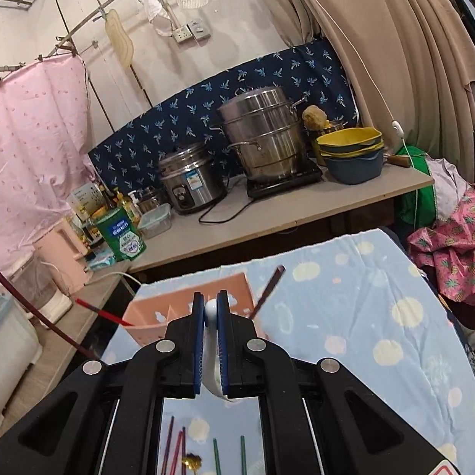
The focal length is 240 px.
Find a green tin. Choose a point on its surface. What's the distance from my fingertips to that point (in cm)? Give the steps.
Where the fingertips would meet: at (213, 306), depth ≈ 12.9 cm
Green tin: at (122, 235), depth ≈ 80.9 cm
Forward = object depth − fingertip depth = 80.9 − 12.9 = 68.0 cm
Right of the fingertips ≈ -32.0 cm
Down from the fingertips ≈ -5.9 cm
Distance = √(forward² + right² + down²) = √(68.0² + (-32.0)² + (-5.9)²) = 75.4 cm
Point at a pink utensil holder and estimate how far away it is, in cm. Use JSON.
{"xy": [152, 313], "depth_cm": 36.1}
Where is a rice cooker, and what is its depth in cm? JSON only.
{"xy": [191, 179], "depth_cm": 92.3}
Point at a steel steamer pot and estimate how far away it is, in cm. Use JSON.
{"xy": [263, 133], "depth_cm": 71.2}
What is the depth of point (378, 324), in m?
0.29
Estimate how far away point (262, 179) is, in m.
0.82
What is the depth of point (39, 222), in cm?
85.1
